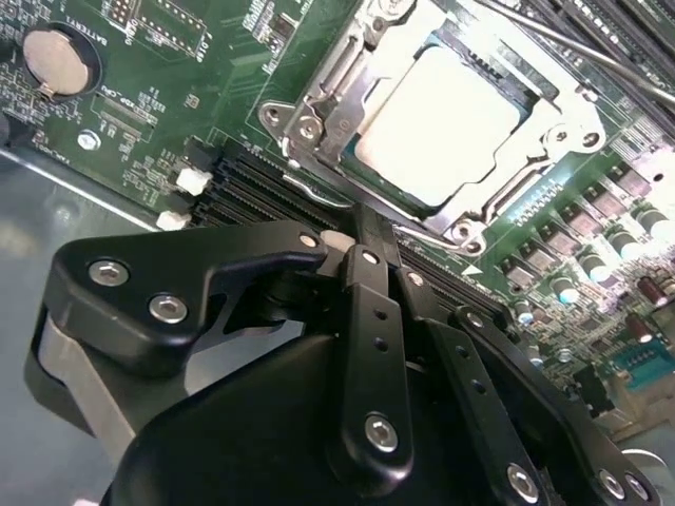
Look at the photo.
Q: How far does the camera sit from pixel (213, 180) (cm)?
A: 15.0
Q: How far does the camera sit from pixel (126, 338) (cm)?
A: 6.5
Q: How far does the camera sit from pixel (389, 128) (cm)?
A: 13.8
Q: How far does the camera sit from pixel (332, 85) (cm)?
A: 13.3
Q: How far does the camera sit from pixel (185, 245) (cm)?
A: 8.7
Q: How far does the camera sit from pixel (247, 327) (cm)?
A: 10.6
